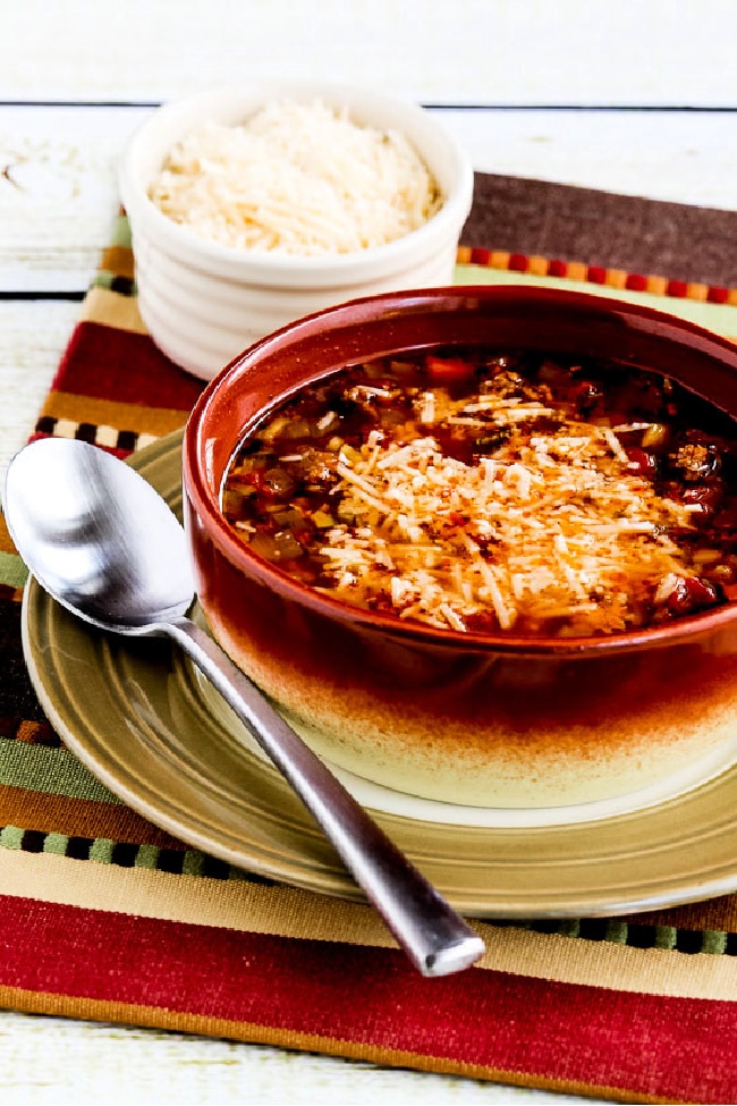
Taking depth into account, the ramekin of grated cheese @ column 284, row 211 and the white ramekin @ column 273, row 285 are 37 millimeters apart.
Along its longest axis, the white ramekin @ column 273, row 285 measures 94 millimeters.
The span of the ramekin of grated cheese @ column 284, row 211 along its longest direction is 97 millimeters.
